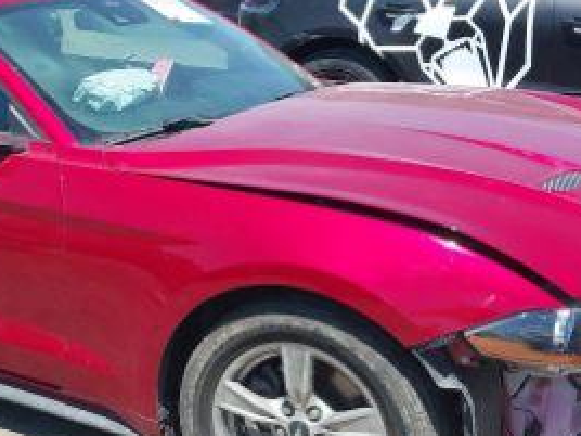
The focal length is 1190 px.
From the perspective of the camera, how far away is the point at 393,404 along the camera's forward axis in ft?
10.5

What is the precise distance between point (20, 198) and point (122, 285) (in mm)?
443

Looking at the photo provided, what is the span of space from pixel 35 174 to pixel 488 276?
141 cm

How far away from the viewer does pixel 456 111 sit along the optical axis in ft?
13.5

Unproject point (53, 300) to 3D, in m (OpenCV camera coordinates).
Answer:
(-0.74, 0.26, 3.66)

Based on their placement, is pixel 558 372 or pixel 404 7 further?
pixel 404 7

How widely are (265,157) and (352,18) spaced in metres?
3.62

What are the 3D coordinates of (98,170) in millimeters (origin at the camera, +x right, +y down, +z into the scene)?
(-576, -144, 3548)

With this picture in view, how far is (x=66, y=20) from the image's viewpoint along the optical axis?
4.19m

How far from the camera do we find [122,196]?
349 cm

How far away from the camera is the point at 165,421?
3.62m

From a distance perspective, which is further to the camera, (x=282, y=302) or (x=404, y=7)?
(x=404, y=7)

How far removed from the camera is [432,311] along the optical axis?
10.1 ft

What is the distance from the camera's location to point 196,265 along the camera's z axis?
11.0 feet

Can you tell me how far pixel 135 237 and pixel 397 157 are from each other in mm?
793

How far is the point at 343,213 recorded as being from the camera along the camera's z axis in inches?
127

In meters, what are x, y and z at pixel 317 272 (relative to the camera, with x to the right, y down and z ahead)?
(0.07, 0.14, 3.17)

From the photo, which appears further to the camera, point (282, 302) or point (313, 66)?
point (313, 66)

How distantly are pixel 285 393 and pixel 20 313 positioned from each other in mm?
929

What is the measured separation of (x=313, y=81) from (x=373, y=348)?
1.74 metres

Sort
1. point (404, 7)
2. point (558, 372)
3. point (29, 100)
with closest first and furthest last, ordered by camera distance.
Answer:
point (558, 372) → point (29, 100) → point (404, 7)

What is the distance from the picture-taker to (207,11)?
485 cm

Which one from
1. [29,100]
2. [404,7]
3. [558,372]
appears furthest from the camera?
[404,7]
